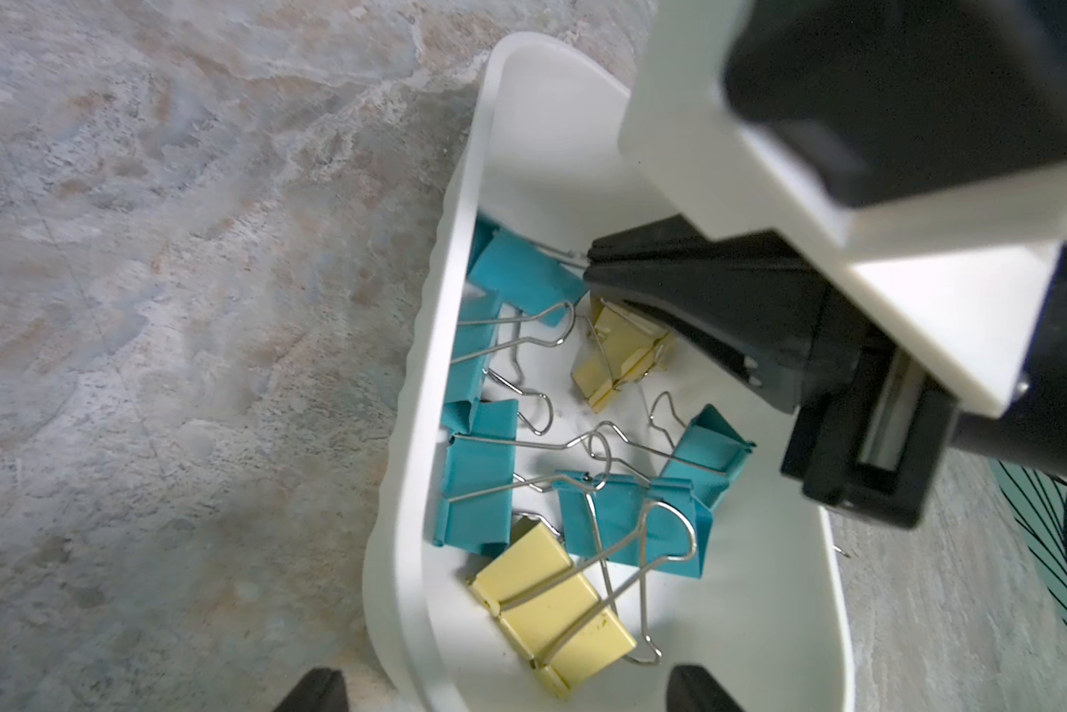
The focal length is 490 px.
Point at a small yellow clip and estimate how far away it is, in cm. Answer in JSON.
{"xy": [537, 622], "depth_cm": 16.6}
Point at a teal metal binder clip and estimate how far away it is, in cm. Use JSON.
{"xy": [479, 465], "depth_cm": 17.1}
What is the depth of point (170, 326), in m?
0.145
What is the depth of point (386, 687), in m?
0.145
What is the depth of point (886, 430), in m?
0.108
